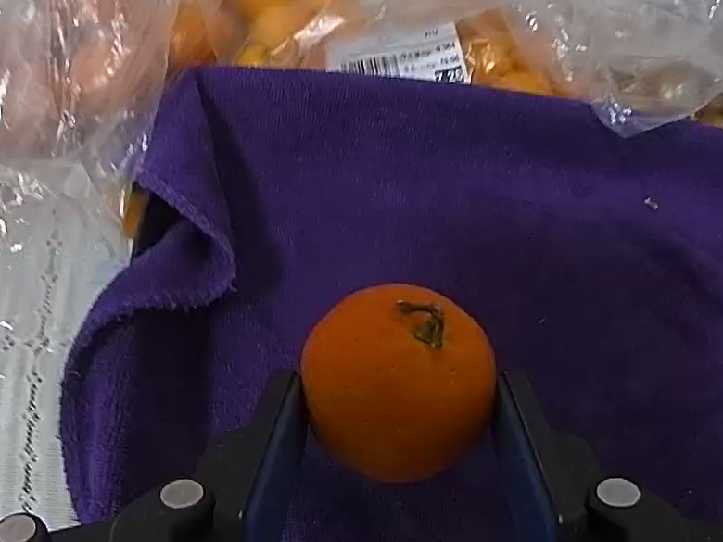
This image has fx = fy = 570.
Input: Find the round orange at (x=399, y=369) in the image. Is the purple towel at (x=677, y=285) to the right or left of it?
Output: right
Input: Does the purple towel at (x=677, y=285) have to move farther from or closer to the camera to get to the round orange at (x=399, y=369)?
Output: closer
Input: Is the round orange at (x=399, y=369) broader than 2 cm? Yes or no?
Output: Yes
